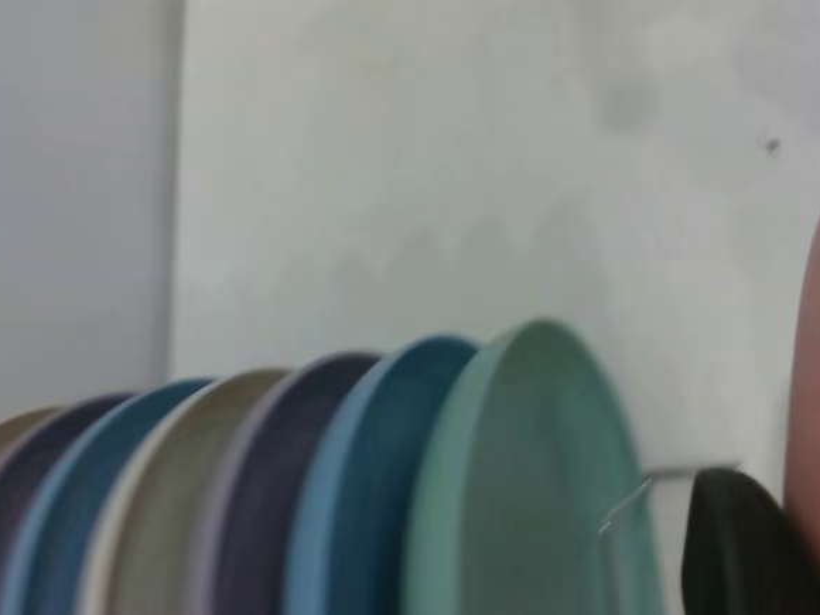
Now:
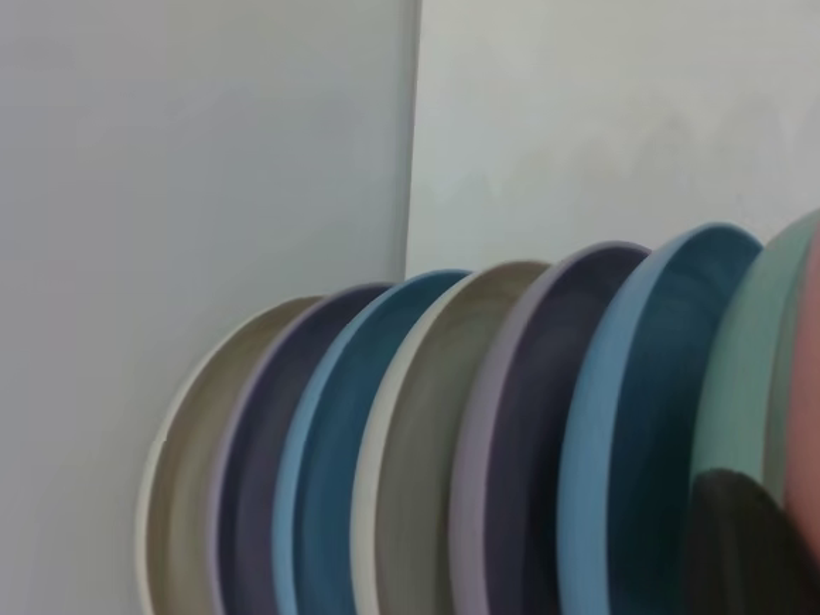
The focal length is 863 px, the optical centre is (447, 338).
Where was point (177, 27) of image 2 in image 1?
out of view
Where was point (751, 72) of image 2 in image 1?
[486, 188]
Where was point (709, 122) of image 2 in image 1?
[452, 231]
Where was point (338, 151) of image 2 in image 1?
[87, 250]
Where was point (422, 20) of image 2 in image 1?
[181, 122]
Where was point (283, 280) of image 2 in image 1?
[19, 386]
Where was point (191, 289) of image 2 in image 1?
out of view
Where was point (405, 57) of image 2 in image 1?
[164, 156]
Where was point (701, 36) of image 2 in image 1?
[443, 152]
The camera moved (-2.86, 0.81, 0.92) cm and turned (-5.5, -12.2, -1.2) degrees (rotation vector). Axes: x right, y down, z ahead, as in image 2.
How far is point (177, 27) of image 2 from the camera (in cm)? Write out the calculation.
Same point in image 1: out of view, so can't triangulate
Depth ≈ 43.3 cm
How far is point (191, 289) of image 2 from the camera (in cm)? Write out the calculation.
Same point in image 1: out of view, so can't triangulate
Depth ≈ 41.7 cm
